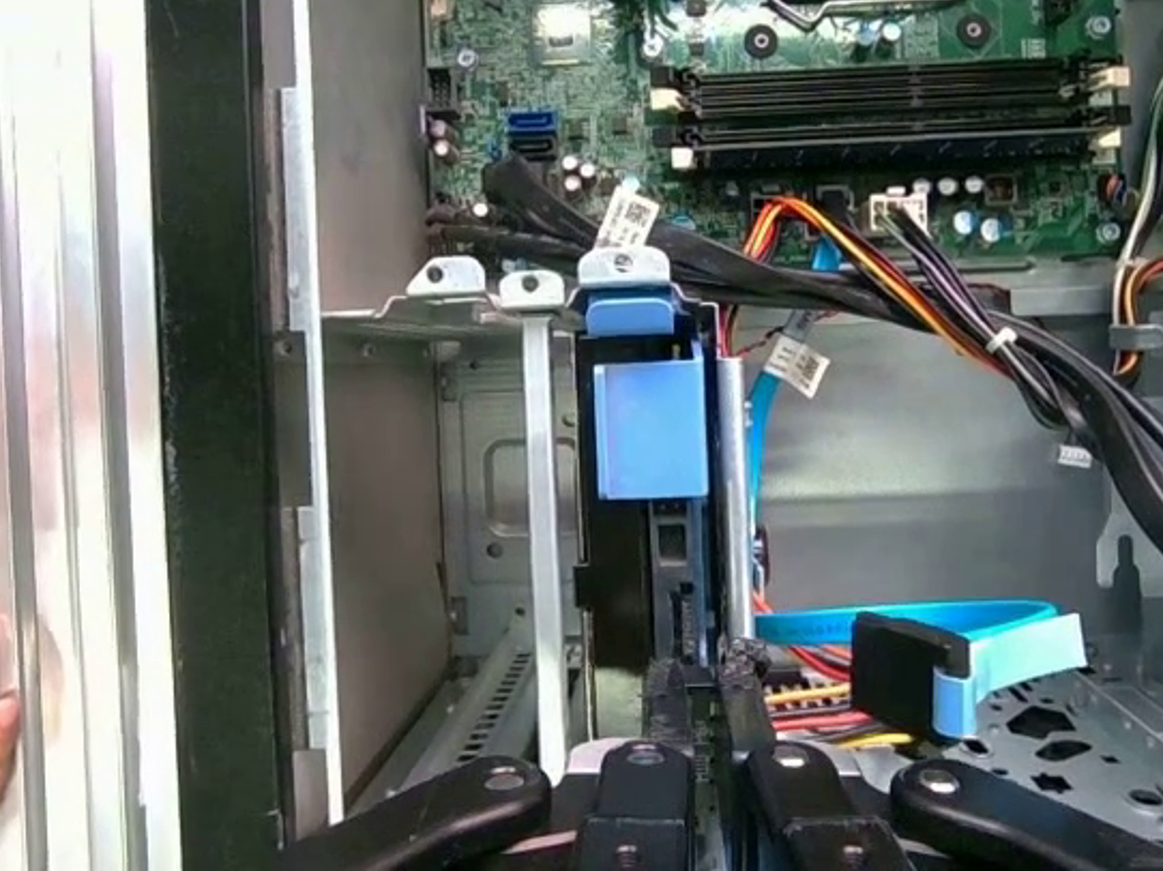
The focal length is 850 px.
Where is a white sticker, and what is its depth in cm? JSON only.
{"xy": [795, 361], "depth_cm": 26.5}
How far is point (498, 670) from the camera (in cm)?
28.5
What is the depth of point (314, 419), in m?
0.154
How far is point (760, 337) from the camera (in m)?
0.271
